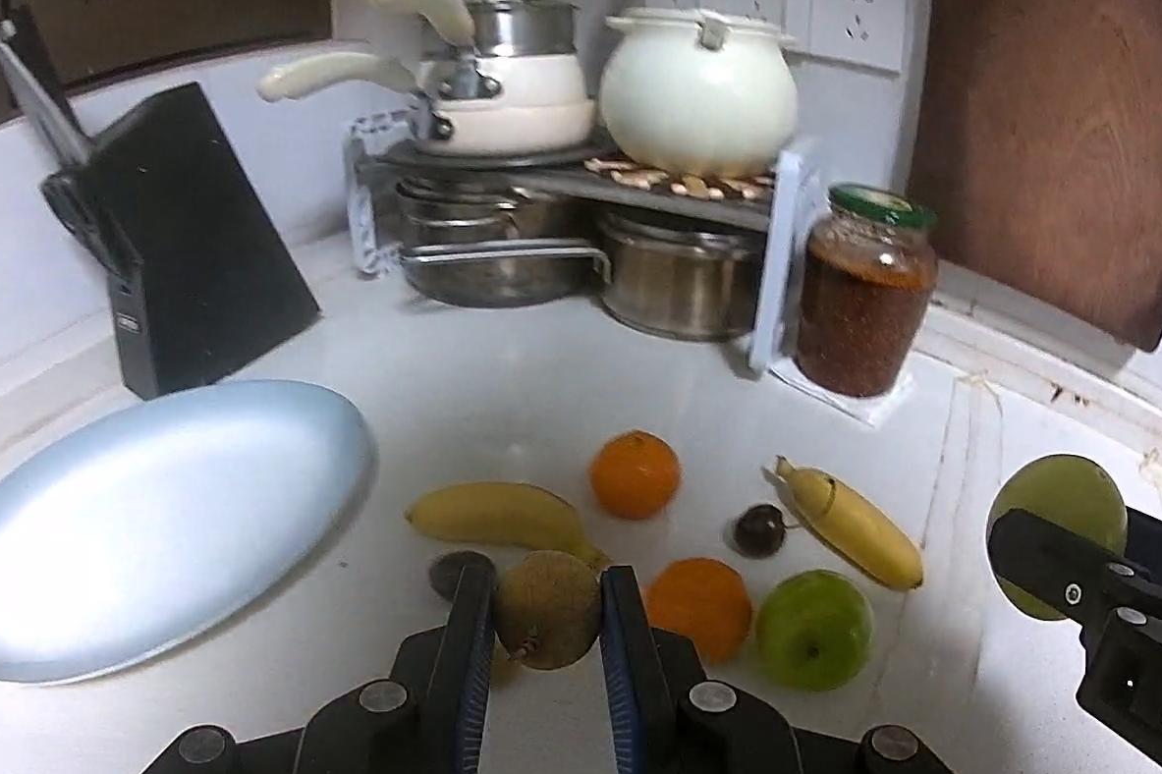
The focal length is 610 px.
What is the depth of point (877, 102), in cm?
40.9
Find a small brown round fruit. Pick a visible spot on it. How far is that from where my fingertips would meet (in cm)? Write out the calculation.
Where the fingertips would meet: pixel (544, 587), depth ≈ 13.1 cm
Small brown round fruit: pixel (546, 611), depth ≈ 11.1 cm
Ahead = object depth - fingertip depth = 11.1 - 13.1 = -2.0 cm
Right of the fingertips ≈ 0.0 cm
Down from the fingertips ≈ -0.1 cm
Straight-line distance = √(ahead² + right² + down²) = √((-2.0)² + 0.0² + (-0.1)²) = 2.0 cm
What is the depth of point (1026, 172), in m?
0.332
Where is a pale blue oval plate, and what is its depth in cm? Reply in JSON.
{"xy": [151, 525], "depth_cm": 29.7}
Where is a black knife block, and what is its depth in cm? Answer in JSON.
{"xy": [200, 255], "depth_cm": 37.7}
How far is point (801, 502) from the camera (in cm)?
30.8
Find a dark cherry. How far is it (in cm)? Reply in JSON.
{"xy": [757, 530], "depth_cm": 28.3}
